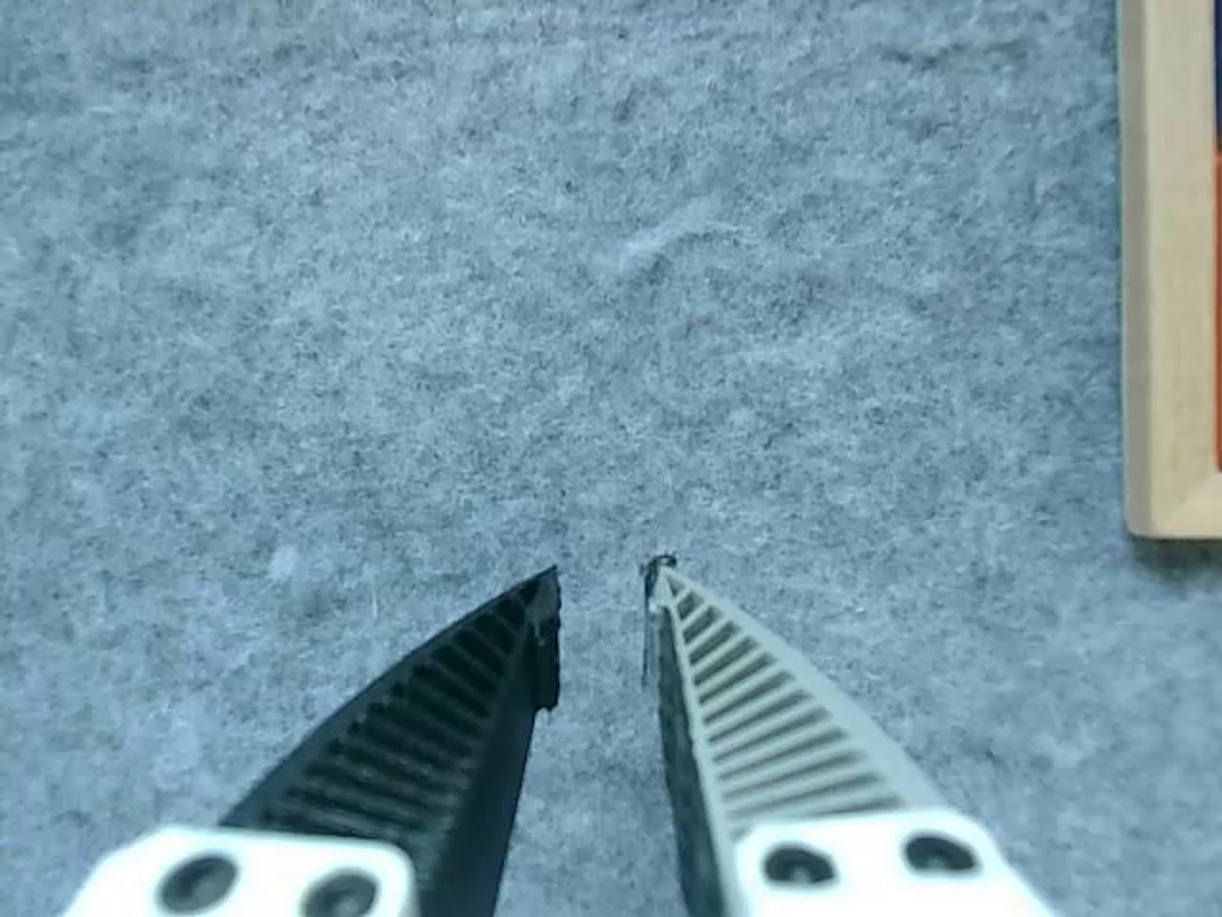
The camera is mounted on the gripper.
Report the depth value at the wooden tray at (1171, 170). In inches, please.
approximately 5.1 inches
